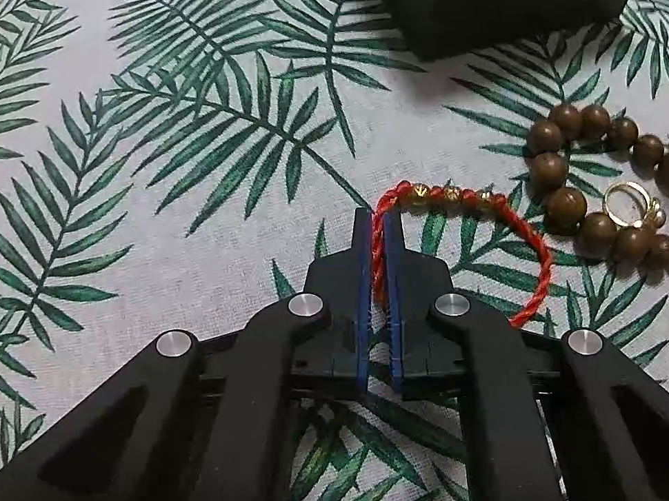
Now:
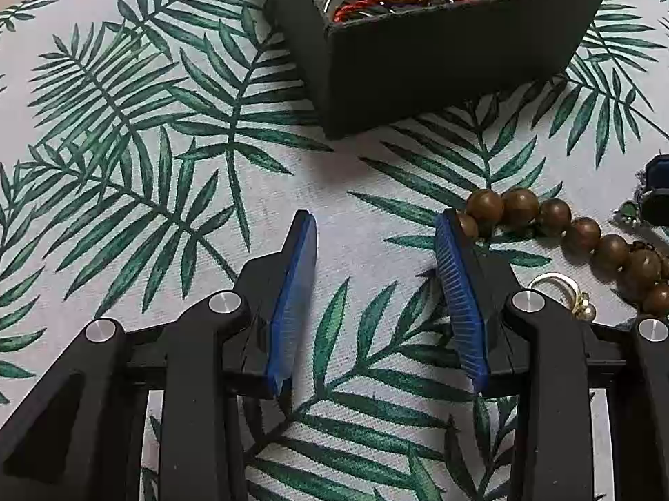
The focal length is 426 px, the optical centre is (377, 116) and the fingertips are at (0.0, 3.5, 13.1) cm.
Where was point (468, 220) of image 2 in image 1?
[554, 127]
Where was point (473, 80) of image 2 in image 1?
[546, 14]
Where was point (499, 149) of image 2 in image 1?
[570, 77]
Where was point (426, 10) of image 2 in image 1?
out of view
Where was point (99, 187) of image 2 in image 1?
[194, 106]
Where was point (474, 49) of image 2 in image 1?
out of view
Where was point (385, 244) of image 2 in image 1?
[480, 151]
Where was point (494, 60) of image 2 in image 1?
out of view
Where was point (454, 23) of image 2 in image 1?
out of view
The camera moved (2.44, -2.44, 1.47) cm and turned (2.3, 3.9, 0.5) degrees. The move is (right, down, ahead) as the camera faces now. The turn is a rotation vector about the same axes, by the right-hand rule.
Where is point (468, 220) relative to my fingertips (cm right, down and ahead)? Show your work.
Match in image 1: (554, 127)
Lens distortion: small
Corrected for the turn = (554, 127) rotated by (-2.3, -3.9, -0.5) degrees = (521, 142)
Shift in y = 142 - 220 = -78 px
Pixels from centre = 142 - 116 = 26 px
Depth = (focal length · move down - pixels from centre · move ahead) / shift = (426 · (-2.44) - 26 · 1.47) / (-78) = (-1039.44 - 38.22) / (-78) = -1077.66 / (-78) = 13.8 cm
Right of the camera ≈ 3.1 cm
Down from the camera ≈ 3.5 cm
Offset = (right, down, depth) - fingertips = (3.1, 3.5, 13.8) - (0.0, 3.5, 13.1) = (3.1, 0.0, 0.7) cm
Would the fingertips close on that exact spot? maybe
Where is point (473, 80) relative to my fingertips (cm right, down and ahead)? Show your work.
Match in image 1: (546, 14)
Lens distortion: too large to triangulate
Estimated depth ≈ 16.8 cm
Right of the camera = (x - centre x) · depth / focal length = (473 - 377) · 16.8 / 426 = 3.8 cm
Down from the camera = (y - centre y) · depth / focal length = (80 - 116) · 16.8 / 426 = -1.4 cm
Offset = (right, down, depth) - fingertips = (3.8, -1.4, 16.8) - (0.0, 3.5, 13.1) = (3.8, -4.9, 3.7) cm
Would the fingertips close on that exact spot? no
